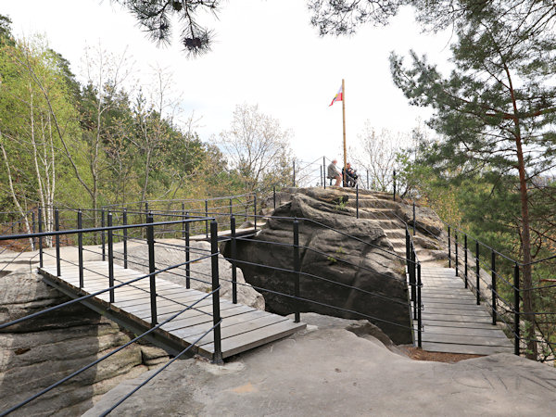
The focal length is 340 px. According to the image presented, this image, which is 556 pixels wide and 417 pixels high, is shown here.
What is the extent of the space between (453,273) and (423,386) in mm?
7202

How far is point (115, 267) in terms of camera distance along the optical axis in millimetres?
6418

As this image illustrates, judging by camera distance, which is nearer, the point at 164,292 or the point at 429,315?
the point at 164,292

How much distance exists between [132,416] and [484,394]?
220 cm

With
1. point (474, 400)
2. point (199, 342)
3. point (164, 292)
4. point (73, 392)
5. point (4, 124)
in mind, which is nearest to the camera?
point (474, 400)

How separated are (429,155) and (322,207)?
309cm

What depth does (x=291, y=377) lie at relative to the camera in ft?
8.26

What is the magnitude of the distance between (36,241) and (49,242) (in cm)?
35

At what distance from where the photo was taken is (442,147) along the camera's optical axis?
323 inches

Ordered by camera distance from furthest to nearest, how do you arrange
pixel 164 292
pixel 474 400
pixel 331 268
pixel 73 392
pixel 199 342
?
pixel 331 268 → pixel 73 392 → pixel 164 292 → pixel 199 342 → pixel 474 400

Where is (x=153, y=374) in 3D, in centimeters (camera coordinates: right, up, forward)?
(-92, -122, 246)

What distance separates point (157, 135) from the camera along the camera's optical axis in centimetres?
1381

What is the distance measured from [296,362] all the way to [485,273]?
8651 millimetres

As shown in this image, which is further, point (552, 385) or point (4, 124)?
point (4, 124)

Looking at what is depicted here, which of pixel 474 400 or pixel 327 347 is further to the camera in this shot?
pixel 327 347

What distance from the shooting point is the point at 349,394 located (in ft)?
7.36

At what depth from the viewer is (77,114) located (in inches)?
501

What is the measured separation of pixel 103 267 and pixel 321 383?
5472 millimetres

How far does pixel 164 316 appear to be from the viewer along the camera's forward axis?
3.71m

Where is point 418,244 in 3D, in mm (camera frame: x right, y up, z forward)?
(4419, -1123, 10547)

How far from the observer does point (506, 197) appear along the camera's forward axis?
7.87 metres

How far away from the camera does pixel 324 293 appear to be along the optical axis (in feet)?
26.3

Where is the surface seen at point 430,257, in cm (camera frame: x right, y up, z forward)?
(453, -144, 995)
